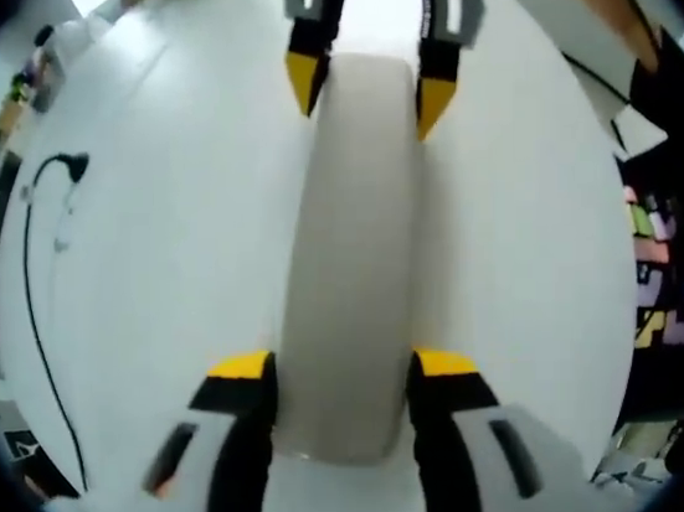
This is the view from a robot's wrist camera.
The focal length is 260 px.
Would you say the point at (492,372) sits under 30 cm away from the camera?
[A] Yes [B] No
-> A
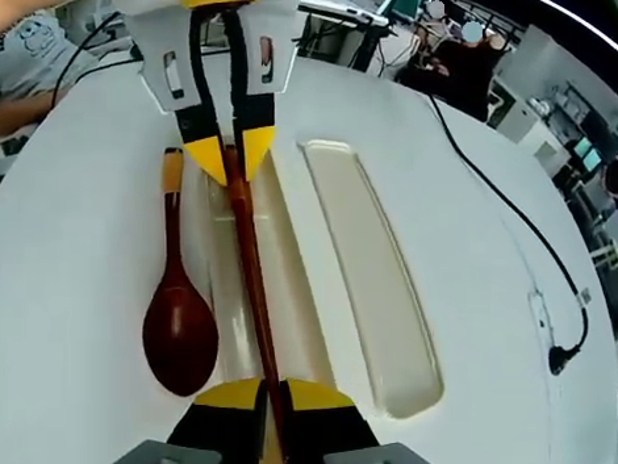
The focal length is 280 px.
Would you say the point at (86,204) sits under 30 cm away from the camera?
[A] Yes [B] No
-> A
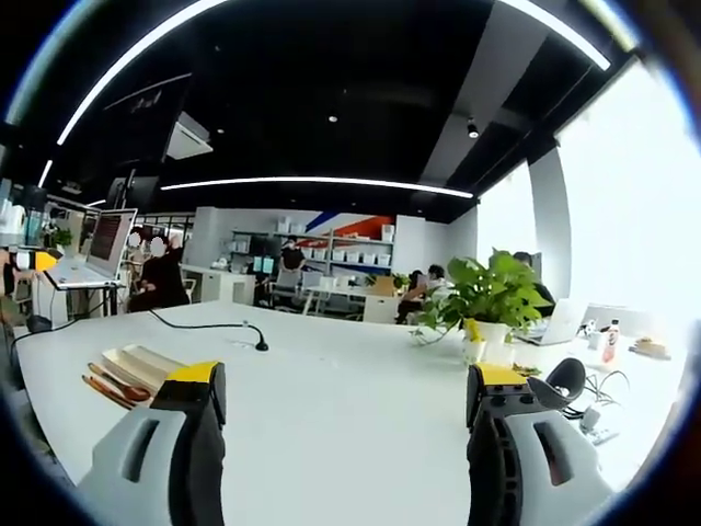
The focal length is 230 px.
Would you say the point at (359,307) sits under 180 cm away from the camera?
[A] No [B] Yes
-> A
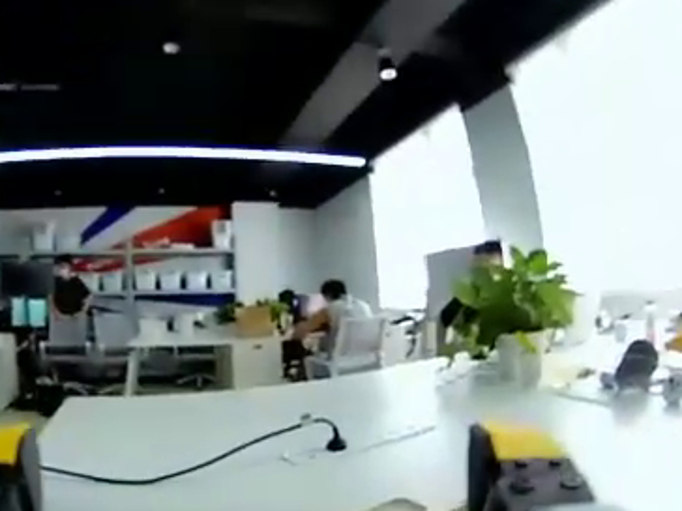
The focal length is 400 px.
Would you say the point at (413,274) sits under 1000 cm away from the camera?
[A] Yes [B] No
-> A
